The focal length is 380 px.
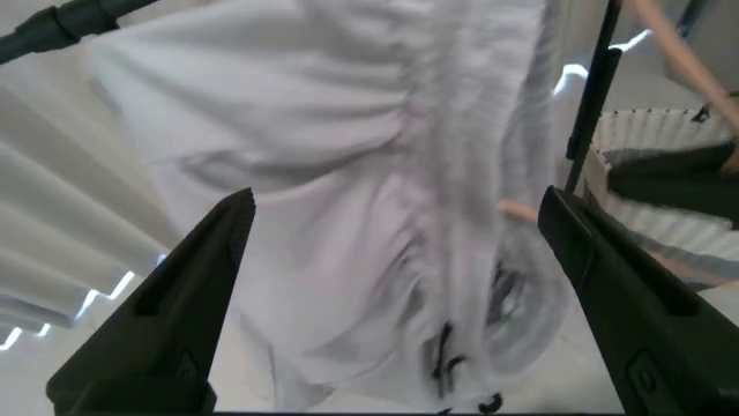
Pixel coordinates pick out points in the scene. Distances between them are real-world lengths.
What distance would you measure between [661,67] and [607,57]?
129.1 centimetres

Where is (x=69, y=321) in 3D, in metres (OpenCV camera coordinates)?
(-1.248, 0.473, 1.563)

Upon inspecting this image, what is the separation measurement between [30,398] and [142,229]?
769mm

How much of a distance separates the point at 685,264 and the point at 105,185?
1721 mm

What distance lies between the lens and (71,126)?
109.6cm

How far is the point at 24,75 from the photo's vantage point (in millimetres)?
950

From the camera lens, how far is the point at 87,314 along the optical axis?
62.26 inches

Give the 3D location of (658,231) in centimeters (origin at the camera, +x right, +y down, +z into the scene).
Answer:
(68.6, 5.2, 86.8)

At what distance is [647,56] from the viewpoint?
5.466 ft

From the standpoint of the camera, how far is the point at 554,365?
1085 mm

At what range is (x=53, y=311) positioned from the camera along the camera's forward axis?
1516 millimetres

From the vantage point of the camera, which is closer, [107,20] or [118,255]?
[107,20]

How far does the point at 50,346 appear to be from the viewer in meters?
1.54

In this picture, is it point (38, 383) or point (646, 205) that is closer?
point (646, 205)

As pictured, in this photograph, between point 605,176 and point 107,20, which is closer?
point 107,20

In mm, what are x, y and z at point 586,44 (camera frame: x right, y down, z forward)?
(927, -696, 1562)

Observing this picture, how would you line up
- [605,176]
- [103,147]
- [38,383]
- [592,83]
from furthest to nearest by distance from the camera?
[38,383], [103,147], [605,176], [592,83]

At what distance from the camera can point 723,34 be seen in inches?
53.76

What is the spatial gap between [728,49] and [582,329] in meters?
1.20

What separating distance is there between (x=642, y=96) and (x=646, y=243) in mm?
986

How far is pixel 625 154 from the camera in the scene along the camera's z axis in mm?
1076

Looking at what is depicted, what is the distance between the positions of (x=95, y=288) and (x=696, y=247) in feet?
6.64

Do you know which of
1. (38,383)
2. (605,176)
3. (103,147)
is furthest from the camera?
(38,383)
